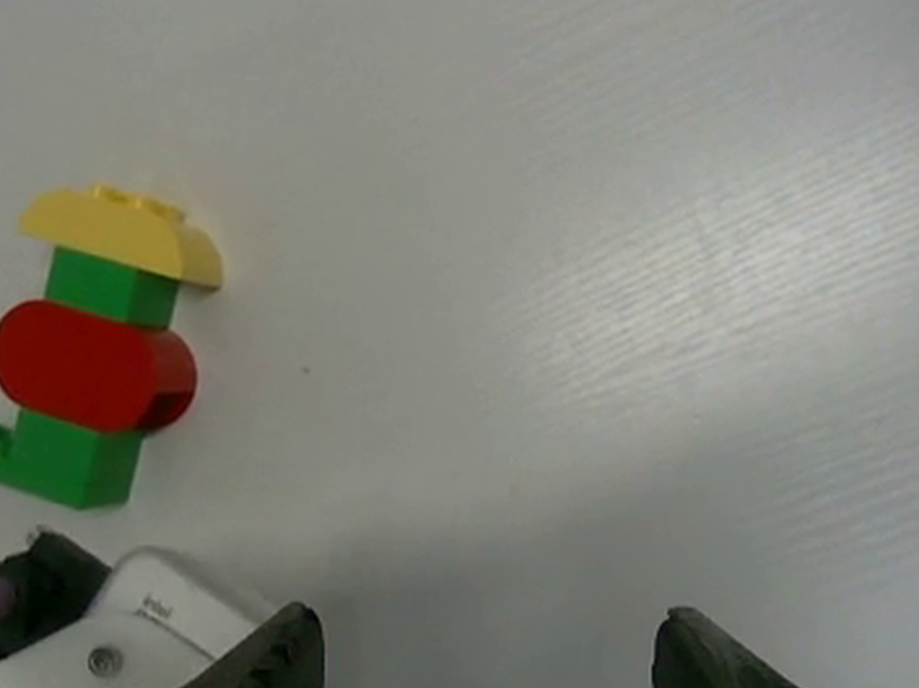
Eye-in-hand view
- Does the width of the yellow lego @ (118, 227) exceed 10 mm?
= Yes
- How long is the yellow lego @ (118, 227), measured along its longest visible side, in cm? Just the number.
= 6.1
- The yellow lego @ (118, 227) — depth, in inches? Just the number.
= 12.9
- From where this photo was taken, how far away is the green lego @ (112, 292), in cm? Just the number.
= 33.1
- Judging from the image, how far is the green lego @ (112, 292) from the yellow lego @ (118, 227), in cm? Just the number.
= 2.1
